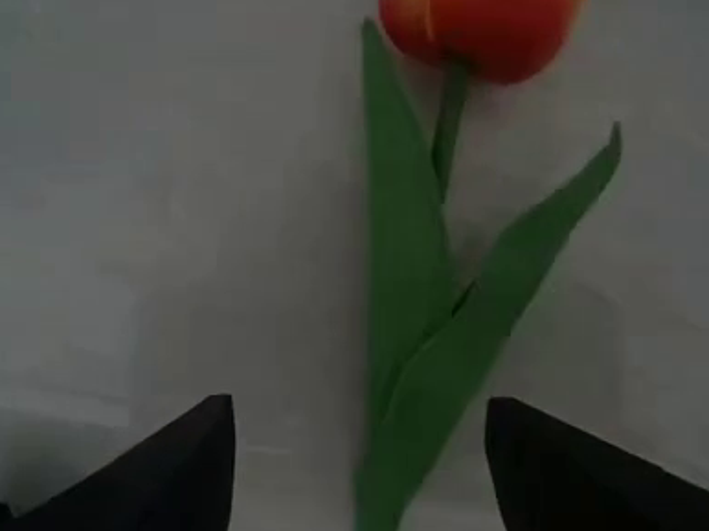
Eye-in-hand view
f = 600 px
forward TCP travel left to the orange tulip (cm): 1.6
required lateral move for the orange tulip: right
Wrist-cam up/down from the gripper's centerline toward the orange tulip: up
